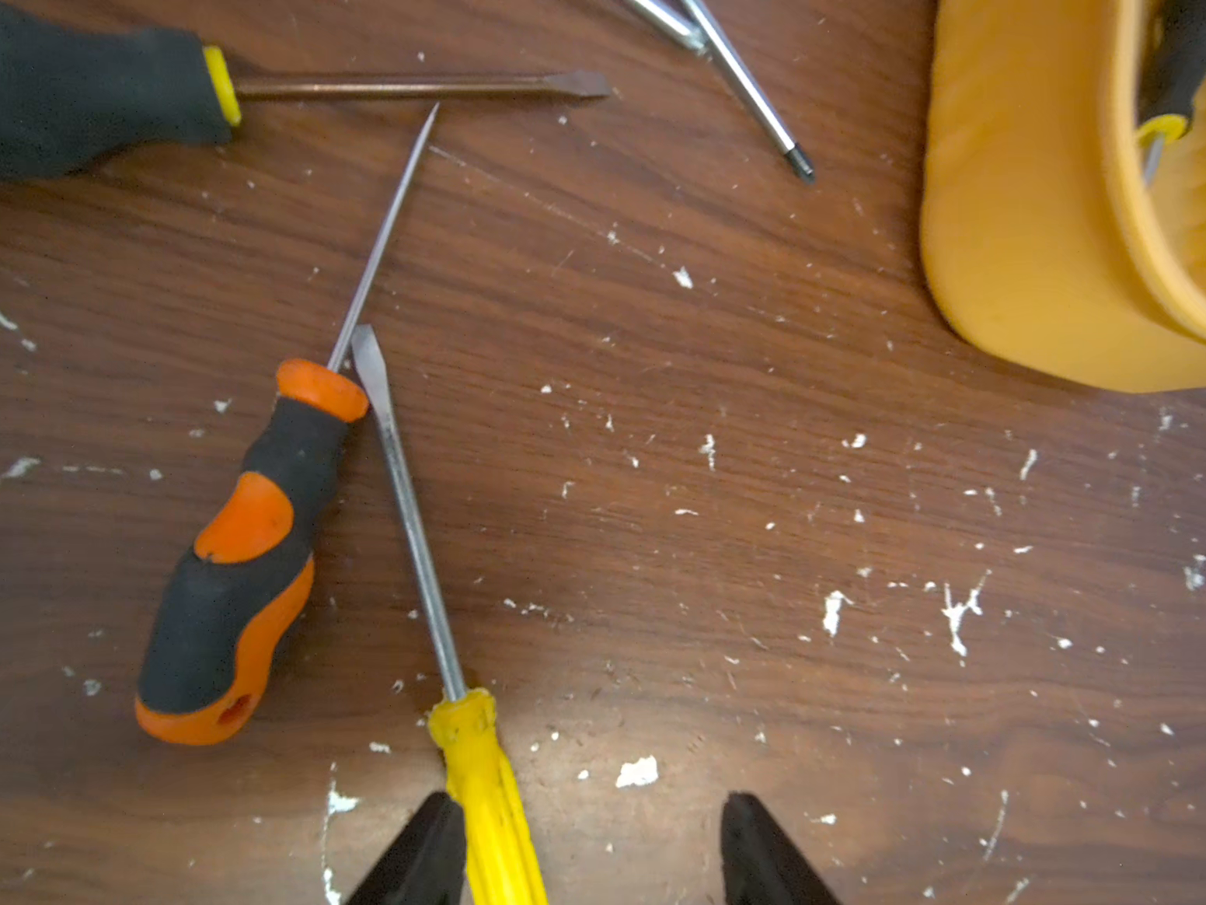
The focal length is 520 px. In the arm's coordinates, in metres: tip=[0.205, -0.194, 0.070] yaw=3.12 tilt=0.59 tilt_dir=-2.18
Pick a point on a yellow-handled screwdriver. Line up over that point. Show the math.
Yellow-handled screwdriver: at (486, 791)
Going straight down, the gripper lands at: (520, 701)
Error right in the picture ≈ -0.013 m
Error up in the picture ≈ -0.014 m
Picture right, in the arm's axes = (cos(yaw), sin(yaw)) = (cos(3.12), sin(3.12)) = (-1.000, 0.022)
Picture up, in the arm's axes = (-sin(yaw), cos(yaw)) = (-0.022, -1.000)
Move = error right × picture right + error up × picture up = -0.013 × (-1.000, 0.022) + (-0.014) × (-0.022, -1.000) = (0.013, 0.014) m
Target = tip + move = (0.205, -0.194) + (0.013, 0.014) = (0.218, -0.180) m
Length of the move = √(0.013² + 0.014²) = 0.019 m
Already lined up (within 0.02 m)? 0.019 < 0.02, so yes
